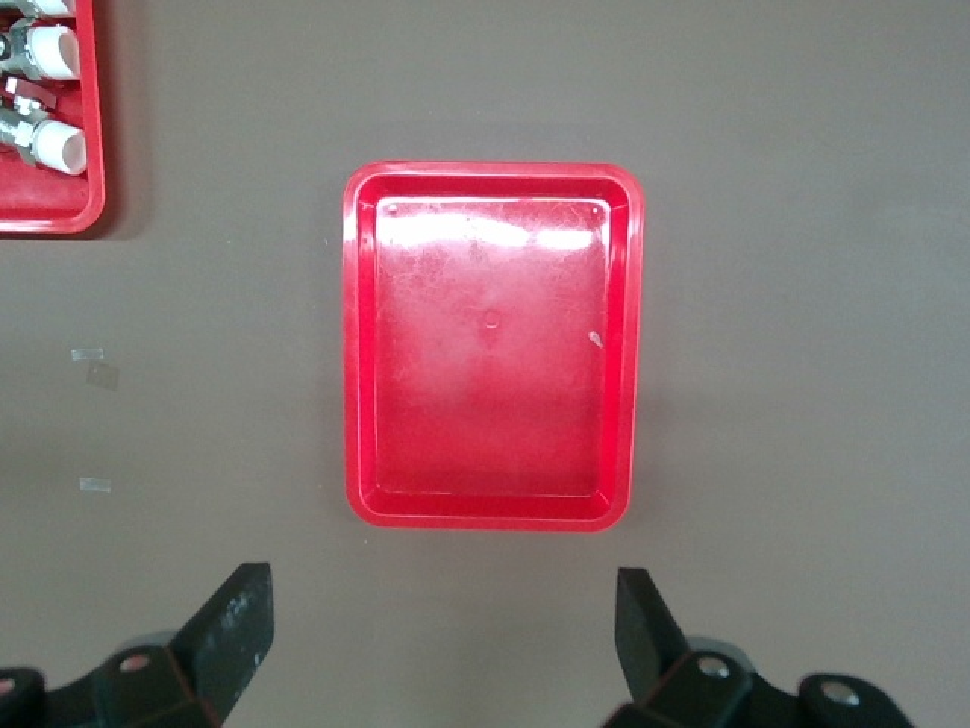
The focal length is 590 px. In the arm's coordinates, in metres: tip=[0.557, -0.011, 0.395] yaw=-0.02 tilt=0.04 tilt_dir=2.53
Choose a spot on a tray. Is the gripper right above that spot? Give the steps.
Tray: pixel (493, 272)
Going straight down, the gripper lands at: (487, 389)
Gap right in the image: about 0.006 m
Gap up in the image: about 0.111 m
Image right, in the arm's axes = (cos(yaw), sin(yaw)) = (cos(-0.02), sin(-0.02)) = (1.000, -0.020)
Image up, in the arm's axes = (-sin(yaw), cos(yaw)) = (0.020, 1.000)
Move = gap right * image right + gap up * image up = 0.006 * (1.000, -0.020) + 0.111 * (0.020, 1.000) = (0.008, 0.111) m
New position = tip + move = (0.557, -0.011) + (0.008, 0.111) = (0.565, 0.100) m
Distance to move = sqrt(0.008^2 + 0.111^2) = 0.111 m
Lined up (within 0.02 m)? 0.111 >= 0.02, so no
